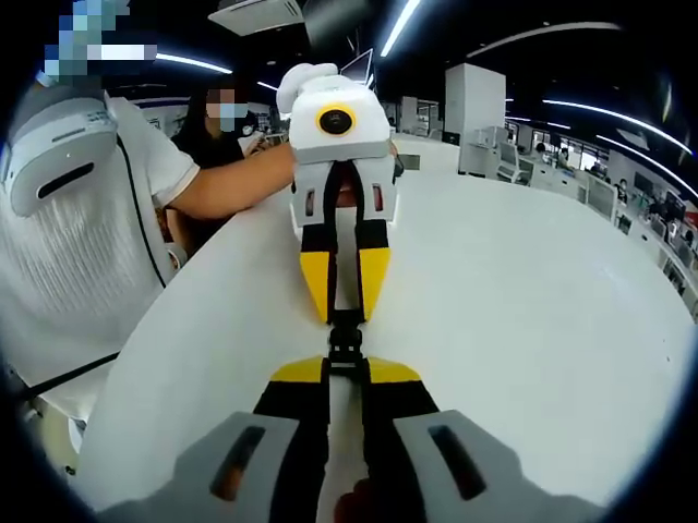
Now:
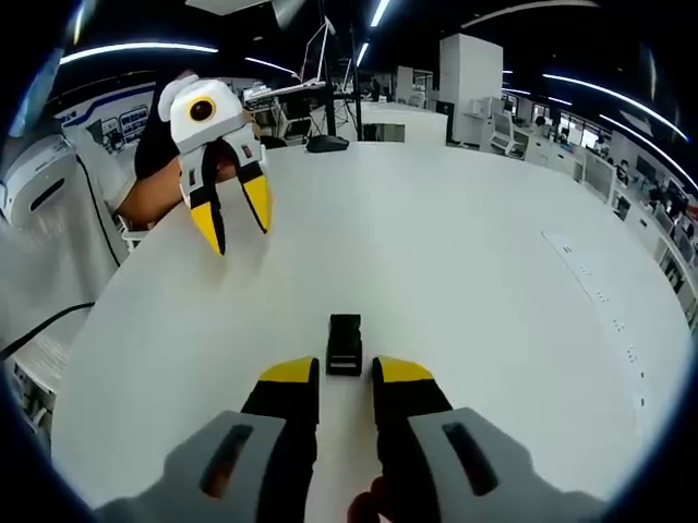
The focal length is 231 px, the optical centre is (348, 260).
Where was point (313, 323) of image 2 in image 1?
[483, 315]
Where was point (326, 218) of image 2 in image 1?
[435, 234]
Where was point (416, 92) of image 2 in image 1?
[419, 122]
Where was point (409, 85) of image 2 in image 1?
[413, 115]
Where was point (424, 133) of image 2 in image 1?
[438, 163]
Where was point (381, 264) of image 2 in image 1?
[500, 271]
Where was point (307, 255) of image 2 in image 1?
[442, 264]
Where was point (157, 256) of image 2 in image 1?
[243, 261]
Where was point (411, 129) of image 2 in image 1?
[426, 159]
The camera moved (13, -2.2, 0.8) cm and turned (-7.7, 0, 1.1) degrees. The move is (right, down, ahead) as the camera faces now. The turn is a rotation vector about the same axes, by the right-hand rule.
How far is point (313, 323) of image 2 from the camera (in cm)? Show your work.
Match in image 1: (483, 315)
Lens distortion: too large to triangulate
Depth ≈ 15.1 cm
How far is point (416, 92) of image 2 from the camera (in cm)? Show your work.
Match in image 1: (419, 122)
Lens distortion: too large to triangulate
Depth ≈ 433.4 cm
